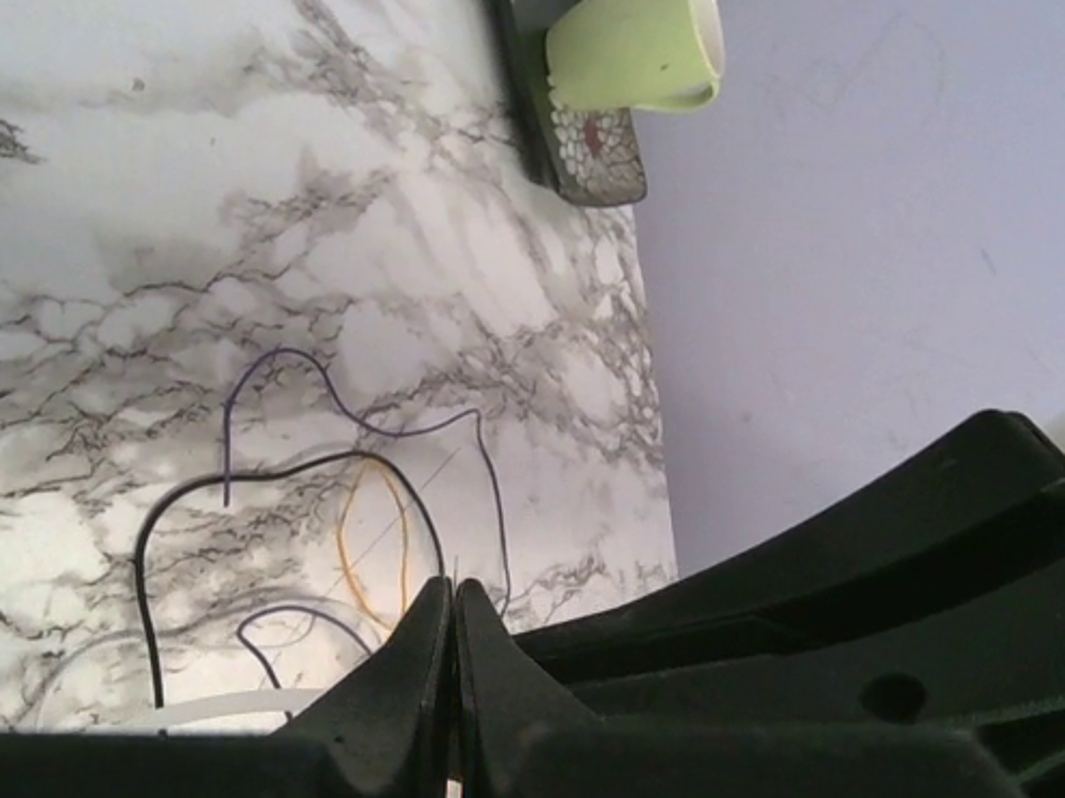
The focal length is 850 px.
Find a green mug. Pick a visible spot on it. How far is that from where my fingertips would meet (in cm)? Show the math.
Where the fingertips would meet: pixel (428, 588), depth: about 15.0 cm
Green mug: pixel (640, 44), depth: about 53.9 cm
Ahead = object depth - fingertip depth = 53.9 - 15.0 = 38.9 cm
Right of the fingertips: about 12.0 cm
Down from the fingertips: about -30.4 cm
Straight-line distance = sqrt(ahead^2 + right^2 + down^2) = sqrt(38.9^2 + 12.0^2 + (-30.4)^2) = 50.8 cm
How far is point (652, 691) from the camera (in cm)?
14.4
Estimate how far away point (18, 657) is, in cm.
23.3
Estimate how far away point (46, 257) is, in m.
0.253
